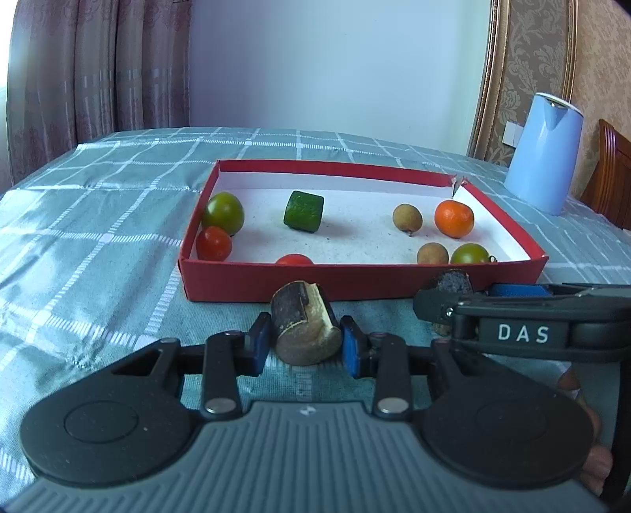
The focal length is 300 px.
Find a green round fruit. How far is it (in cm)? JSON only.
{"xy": [224, 210], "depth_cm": 21.8}
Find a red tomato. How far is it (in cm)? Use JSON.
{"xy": [213, 241], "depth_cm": 20.0}
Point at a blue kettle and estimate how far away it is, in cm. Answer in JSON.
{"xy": [544, 159], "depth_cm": 40.7}
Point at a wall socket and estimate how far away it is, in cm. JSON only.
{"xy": [513, 130], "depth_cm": 83.4}
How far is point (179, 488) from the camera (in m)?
0.04
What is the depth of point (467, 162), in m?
0.62
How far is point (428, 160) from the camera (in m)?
0.55
